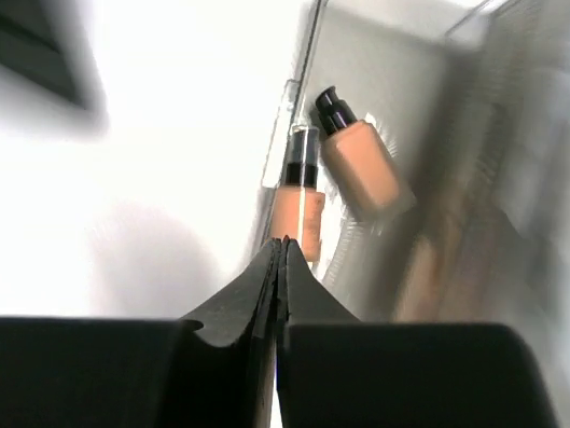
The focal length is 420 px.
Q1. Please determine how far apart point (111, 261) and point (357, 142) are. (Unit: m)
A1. Approximately 0.205 m.

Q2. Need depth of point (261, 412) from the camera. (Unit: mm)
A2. Approximately 78 mm.

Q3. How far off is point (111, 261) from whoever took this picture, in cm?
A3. Approximately 31.9 cm.

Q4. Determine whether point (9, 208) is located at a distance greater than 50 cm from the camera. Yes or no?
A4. No.

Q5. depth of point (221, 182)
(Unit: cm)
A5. Approximately 33.4 cm.

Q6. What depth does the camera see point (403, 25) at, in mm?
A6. Approximately 363 mm.

